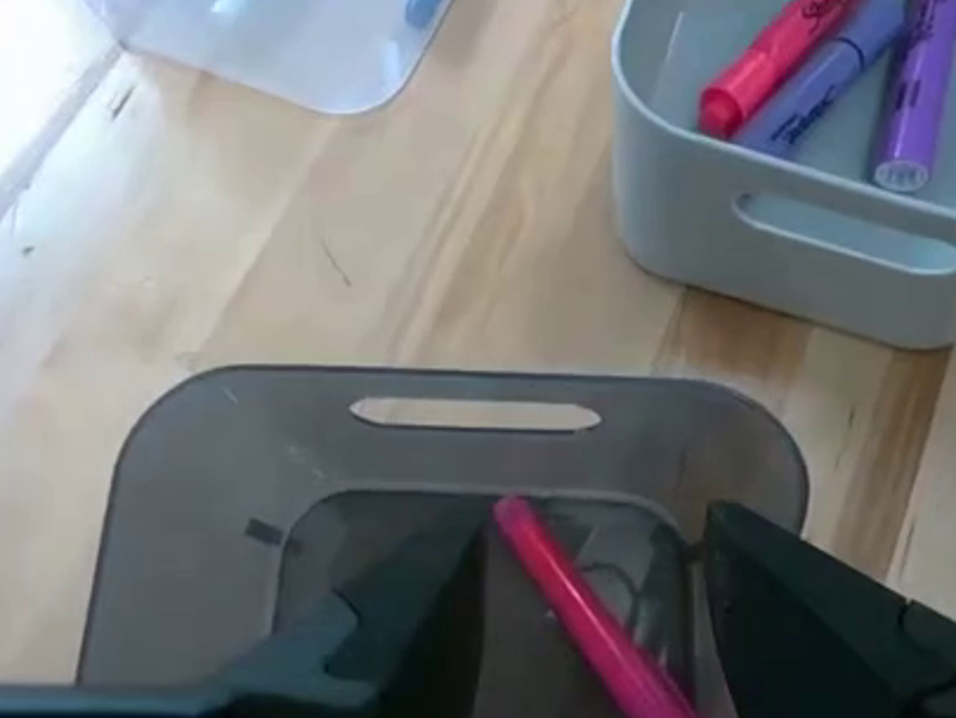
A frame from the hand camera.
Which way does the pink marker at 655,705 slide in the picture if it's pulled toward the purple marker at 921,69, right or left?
right
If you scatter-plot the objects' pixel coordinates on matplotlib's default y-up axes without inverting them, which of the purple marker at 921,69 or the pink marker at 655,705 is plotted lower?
the purple marker
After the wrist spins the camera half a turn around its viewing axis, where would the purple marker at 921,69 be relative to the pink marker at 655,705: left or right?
left
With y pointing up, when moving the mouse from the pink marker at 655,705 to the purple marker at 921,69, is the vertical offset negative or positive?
positive
